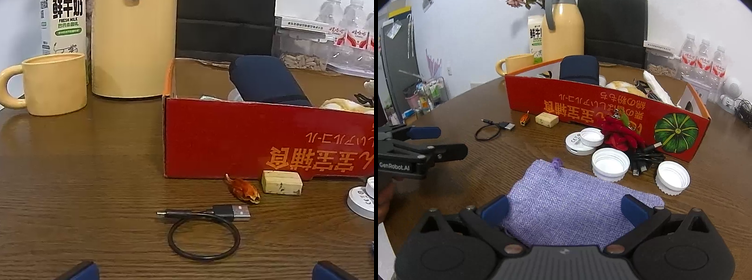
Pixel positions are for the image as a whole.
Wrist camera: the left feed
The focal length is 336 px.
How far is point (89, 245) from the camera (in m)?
0.202
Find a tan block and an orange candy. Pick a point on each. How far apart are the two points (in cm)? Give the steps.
Tan block: at (281, 181), depth ≈ 26.7 cm
Orange candy: at (244, 189), depth ≈ 25.5 cm
Offset across the image ≈ 3.2 cm
Depth offset = 26.7 - 25.5 = 1.2 cm
Straight-line distance = √(offset across the image² + depth offset²) = √(3.2² + 1.2²) = 3.4 cm
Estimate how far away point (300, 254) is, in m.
0.208
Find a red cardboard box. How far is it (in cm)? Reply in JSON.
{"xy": [298, 147], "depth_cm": 27.3}
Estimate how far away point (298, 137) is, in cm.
26.7
